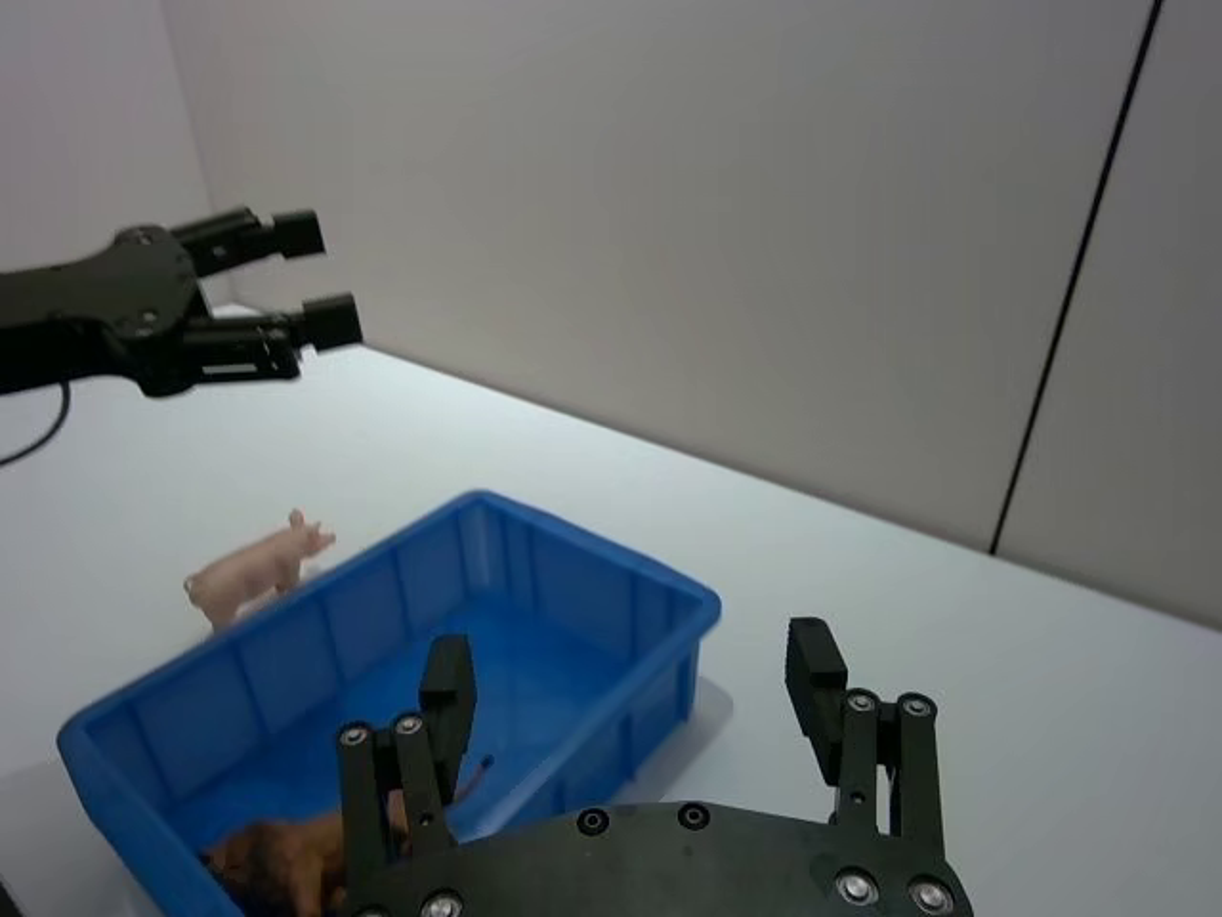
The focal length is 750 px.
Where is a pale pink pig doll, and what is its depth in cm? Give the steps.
Location: (260, 568)
Edges: (200, 608), (320, 531)
Apparent size = sqrt((320 - 200)**2 + (608 - 531)**2) = 143 px
True size ~ 8.1 cm
Depth = focal length * true size / apparent size = 750 * 8.1 / 143 = 42.5 cm
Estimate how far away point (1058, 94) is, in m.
0.395
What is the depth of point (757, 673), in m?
0.425
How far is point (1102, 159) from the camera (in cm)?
39.5
